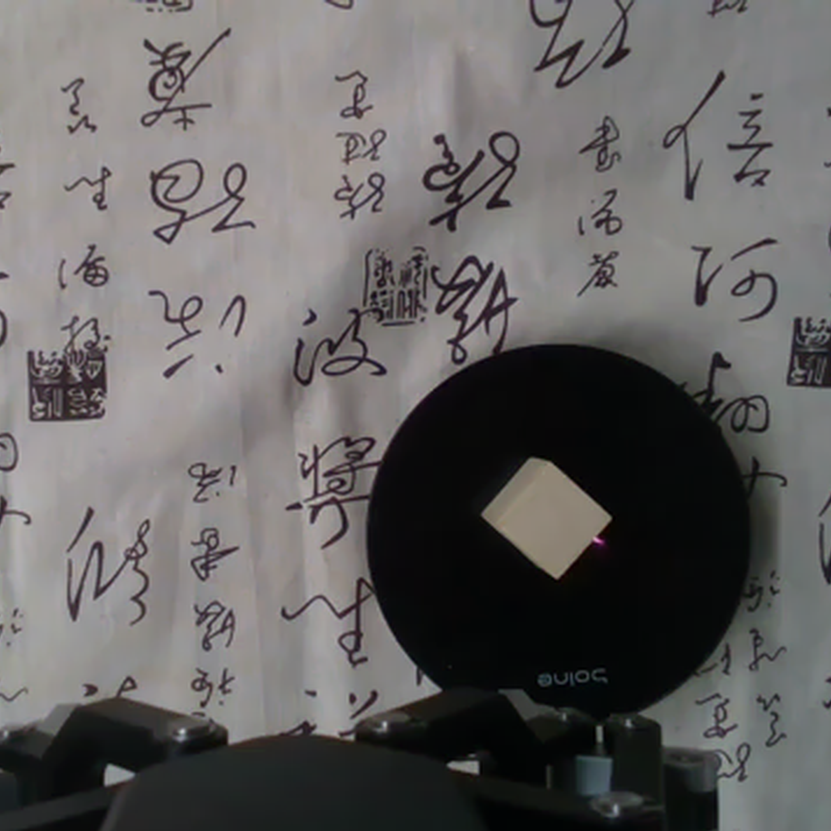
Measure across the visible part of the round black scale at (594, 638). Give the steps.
Actual span ≈ 14.9 cm
Opposite edges: (374, 489), (749, 561)
Span in the image = sqrt((749 - 374)^2 + (561 - 489)^2) = 382 px
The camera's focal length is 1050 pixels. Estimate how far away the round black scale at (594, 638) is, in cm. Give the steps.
Distance from the camera = focal length * actual span / span in the image = 1050 * 14.9 / 382 = 41.0 cm
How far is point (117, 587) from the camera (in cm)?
42.1
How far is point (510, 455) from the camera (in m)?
0.405
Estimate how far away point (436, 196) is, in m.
0.415
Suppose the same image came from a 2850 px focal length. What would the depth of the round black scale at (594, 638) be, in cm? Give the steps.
Distance from the camera = focal length * actual span / span in the image = 2850 * 14.9 / 382 = 111.2 cm
